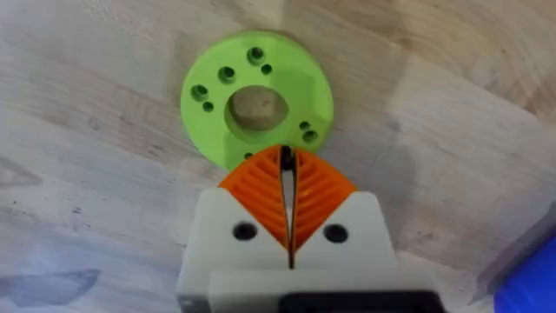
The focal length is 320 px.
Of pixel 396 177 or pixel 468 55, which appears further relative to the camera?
pixel 396 177

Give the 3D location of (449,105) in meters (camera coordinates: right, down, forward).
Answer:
(0.106, -0.029, 0.200)

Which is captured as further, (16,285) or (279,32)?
(16,285)

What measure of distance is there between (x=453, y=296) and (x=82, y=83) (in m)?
0.349

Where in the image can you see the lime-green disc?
(256, 94)

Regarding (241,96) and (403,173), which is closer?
(241,96)

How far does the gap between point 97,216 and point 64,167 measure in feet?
0.156

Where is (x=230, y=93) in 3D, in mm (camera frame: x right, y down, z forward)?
(-32, -36, 197)

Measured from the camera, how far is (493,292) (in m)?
0.293

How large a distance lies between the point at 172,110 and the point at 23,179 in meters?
0.131

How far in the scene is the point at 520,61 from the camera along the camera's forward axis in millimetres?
186

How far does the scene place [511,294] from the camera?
26.1cm

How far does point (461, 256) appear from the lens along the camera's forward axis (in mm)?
269

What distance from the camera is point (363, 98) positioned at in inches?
7.80

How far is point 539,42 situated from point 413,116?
0.077m

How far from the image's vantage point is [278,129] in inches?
8.29

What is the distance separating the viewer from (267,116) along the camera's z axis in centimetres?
20.8

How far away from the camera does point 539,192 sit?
0.234 meters
